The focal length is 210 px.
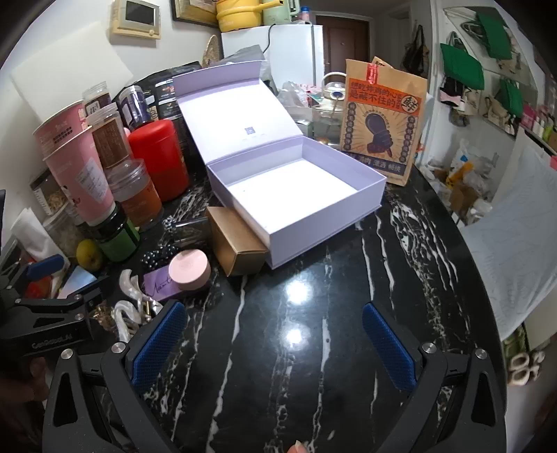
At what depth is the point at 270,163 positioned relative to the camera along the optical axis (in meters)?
0.432

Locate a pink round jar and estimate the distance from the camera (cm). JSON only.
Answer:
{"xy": [190, 270], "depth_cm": 22.9}

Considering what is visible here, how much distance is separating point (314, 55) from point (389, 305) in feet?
3.716

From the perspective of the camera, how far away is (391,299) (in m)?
0.223

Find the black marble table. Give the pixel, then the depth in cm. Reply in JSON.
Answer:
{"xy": [313, 296], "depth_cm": 23.8}

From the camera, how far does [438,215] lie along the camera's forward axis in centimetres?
31.8

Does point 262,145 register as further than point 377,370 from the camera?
Yes

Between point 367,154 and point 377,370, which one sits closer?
point 377,370

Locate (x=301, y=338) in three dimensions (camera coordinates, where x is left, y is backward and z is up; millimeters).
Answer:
(-28, -205, -104)

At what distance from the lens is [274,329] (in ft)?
0.702

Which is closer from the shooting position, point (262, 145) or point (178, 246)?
point (178, 246)

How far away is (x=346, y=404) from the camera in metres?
0.150

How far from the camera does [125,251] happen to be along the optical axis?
0.937 ft

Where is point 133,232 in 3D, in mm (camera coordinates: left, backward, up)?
(232, -298, 8)

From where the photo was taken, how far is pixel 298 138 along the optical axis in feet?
1.407

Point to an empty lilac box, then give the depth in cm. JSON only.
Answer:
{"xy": [296, 195], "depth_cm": 36.8}

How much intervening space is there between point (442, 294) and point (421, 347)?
0.739 ft

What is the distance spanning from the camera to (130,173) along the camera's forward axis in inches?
10.66

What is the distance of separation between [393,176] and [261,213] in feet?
0.912

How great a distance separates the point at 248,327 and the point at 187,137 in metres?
0.432

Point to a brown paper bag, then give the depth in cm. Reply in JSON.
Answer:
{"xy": [383, 118], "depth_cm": 31.0}
